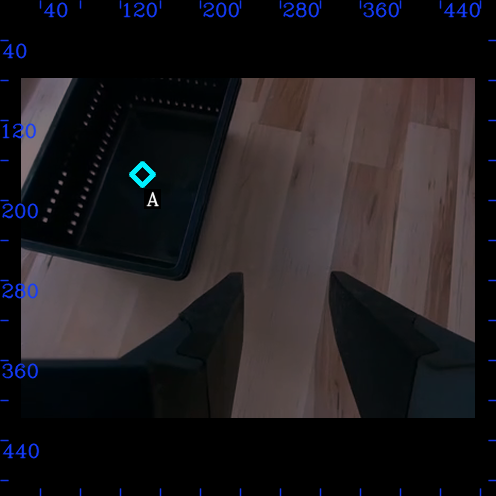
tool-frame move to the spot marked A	107 millimeters left, then 3 millimeters up, then 183 millimeters forward
